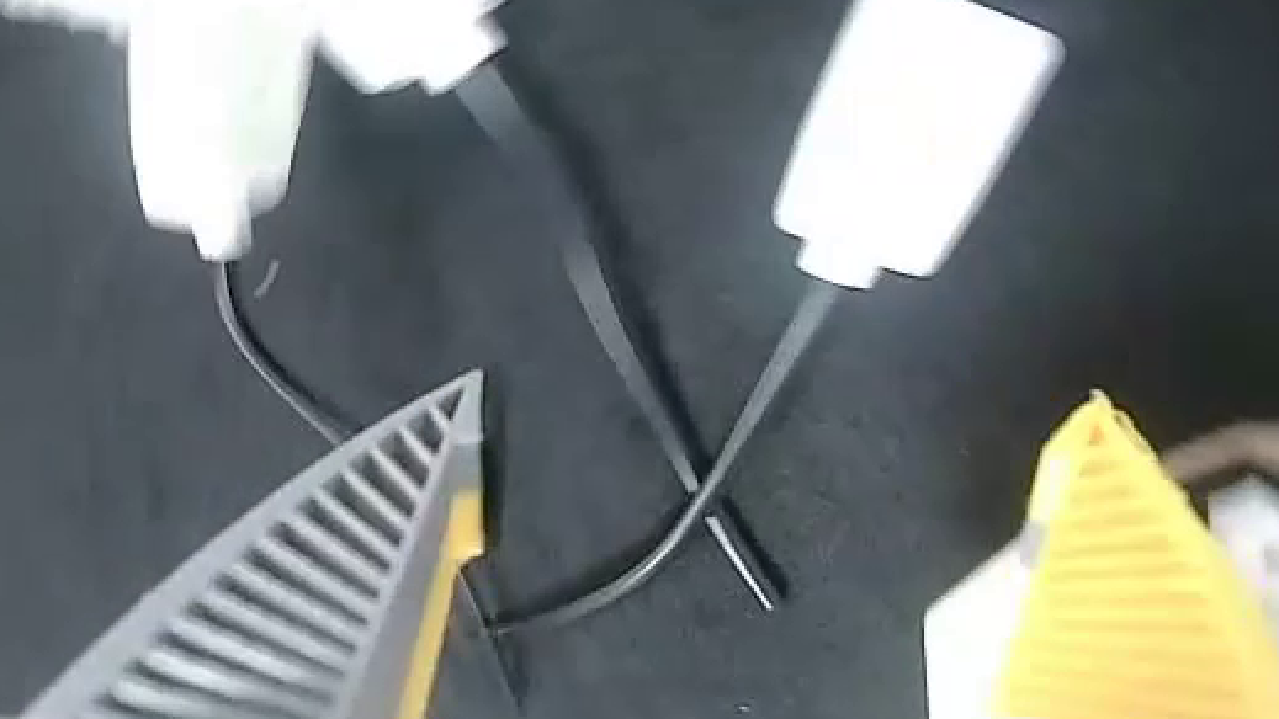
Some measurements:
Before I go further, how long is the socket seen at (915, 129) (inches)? 2.3
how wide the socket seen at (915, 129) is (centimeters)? 3.8
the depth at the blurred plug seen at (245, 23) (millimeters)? 230
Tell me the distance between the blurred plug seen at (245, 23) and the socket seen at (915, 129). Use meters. 0.135
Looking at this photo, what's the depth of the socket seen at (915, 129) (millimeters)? 216
